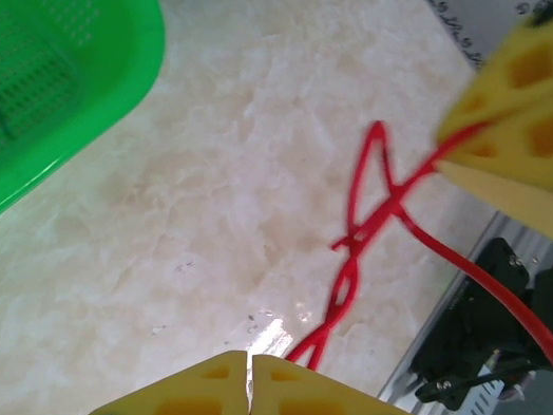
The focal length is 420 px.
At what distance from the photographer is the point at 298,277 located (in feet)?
1.217

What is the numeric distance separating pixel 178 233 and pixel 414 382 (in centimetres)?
27.6

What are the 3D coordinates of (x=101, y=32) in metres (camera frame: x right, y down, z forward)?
(-0.117, -0.117, 0.273)

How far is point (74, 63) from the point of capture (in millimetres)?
303

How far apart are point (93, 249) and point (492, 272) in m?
0.422

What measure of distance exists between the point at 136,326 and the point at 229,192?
0.432 ft

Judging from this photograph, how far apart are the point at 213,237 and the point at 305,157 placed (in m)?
0.121

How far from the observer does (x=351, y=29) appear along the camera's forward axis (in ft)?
1.497

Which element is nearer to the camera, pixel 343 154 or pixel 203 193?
pixel 203 193

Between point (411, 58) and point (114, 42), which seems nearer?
point (114, 42)

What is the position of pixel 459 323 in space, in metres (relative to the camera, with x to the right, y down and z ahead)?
(0.189, 0.120, 0.436)

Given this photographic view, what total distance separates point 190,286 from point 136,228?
62 millimetres

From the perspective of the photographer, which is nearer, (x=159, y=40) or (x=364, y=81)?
(x=159, y=40)

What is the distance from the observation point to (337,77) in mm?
434

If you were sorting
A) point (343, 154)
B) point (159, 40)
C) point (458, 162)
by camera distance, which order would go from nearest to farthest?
point (458, 162) < point (159, 40) < point (343, 154)

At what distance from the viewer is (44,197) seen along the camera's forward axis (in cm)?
28.5

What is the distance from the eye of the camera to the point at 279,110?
1.290 feet

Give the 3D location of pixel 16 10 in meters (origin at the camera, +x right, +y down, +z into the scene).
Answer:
(-0.189, -0.144, 0.292)

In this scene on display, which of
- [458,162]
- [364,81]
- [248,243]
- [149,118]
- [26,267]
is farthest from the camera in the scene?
[364,81]

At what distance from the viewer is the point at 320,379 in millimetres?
77

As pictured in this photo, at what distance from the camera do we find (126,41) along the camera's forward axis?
25.0 cm

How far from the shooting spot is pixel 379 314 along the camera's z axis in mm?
406

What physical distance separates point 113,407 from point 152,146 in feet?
0.939
